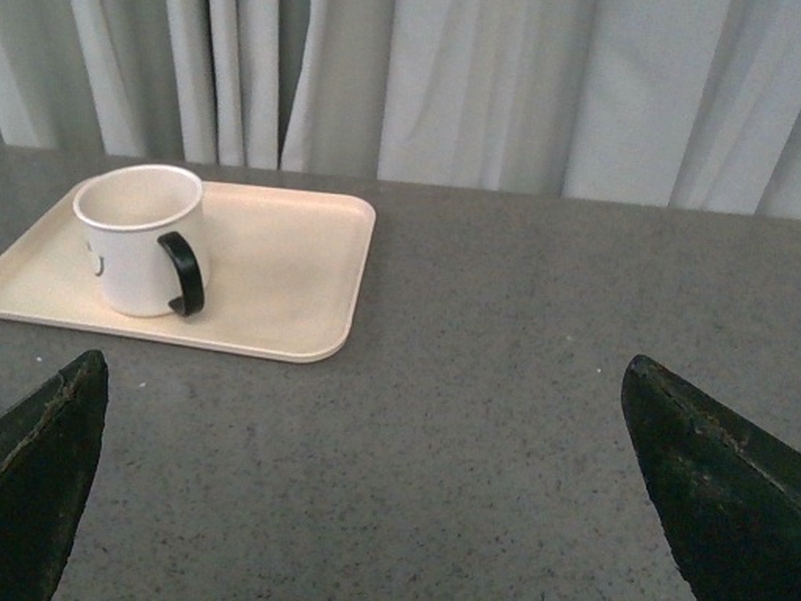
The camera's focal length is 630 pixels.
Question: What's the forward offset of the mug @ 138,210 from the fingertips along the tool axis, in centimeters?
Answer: It's 36.9 centimetres.

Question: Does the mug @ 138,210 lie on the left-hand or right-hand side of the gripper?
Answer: Left, no doubt.

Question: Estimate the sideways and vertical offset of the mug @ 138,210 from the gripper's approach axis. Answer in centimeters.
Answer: It's 15.2 centimetres left and 16.7 centimetres down.

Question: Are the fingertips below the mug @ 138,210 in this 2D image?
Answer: Yes.

